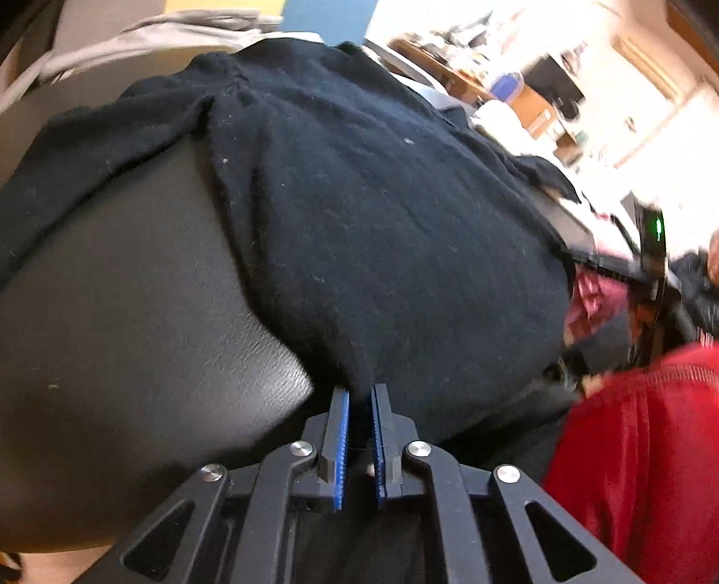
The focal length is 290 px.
A string stretched from the spot at pixel 197,392 to the spot at pixel 437,169 would measure 26.7 centimetres.
A string stretched from the spot at pixel 398,144 to the spot at pixel 516,345 would measure 20.7 centimetres.
A string stretched from the spot at pixel 210,240 to the spot at pixel 543,235 would measure 34.2 centimetres.
Relative to the camera, the spot at pixel 197,392 sits at a depth of 10.6 centimetres.
The camera is separated from the spot at pixel 164,309 by 11.6 centimetres.
The camera depth at the spot at pixel 516,345 is 19.8 centimetres.
The distance from the camera to the spot at pixel 543,235 is 29.8 centimetres.
The distance from the camera to the spot at pixel 210,240 is 14.0 centimetres.
